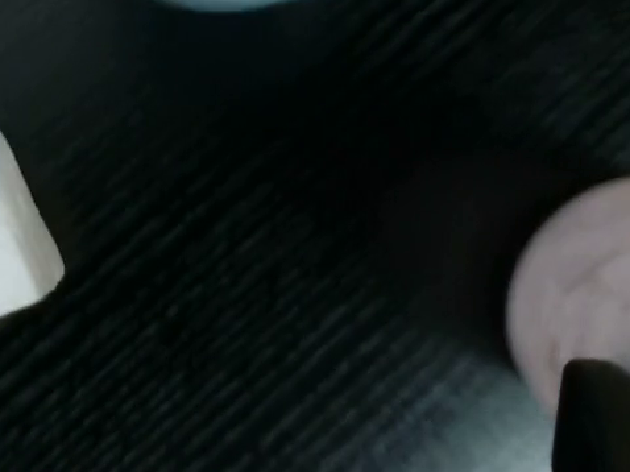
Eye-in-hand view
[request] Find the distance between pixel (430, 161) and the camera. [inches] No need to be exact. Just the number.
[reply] 8
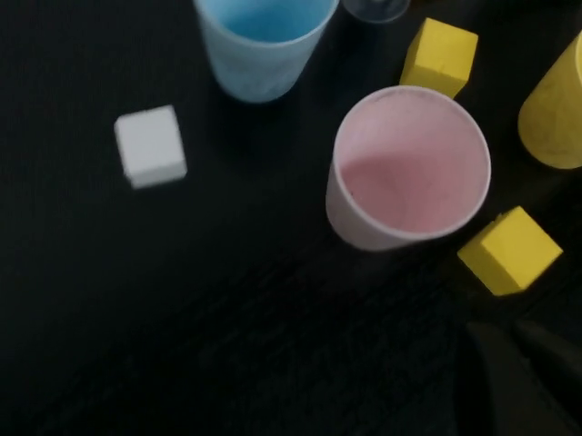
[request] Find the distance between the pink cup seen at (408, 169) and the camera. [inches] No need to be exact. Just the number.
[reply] 14
